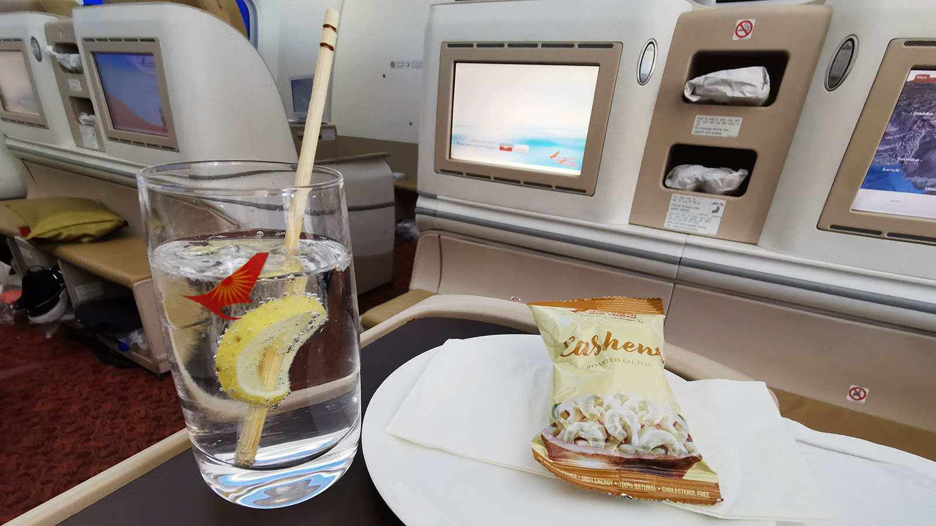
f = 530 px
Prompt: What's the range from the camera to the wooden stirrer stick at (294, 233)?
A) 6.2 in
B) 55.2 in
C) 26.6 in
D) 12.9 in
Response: A)

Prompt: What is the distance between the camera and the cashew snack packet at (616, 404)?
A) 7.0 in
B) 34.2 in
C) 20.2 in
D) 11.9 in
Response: A)

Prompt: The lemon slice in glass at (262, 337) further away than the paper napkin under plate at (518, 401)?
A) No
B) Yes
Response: A)

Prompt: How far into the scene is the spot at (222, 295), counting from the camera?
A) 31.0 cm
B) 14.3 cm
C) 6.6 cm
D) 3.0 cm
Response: B)

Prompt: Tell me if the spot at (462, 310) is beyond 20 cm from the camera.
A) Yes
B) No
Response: A)

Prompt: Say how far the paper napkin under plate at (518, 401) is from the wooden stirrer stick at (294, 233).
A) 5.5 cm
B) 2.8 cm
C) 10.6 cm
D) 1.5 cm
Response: C)

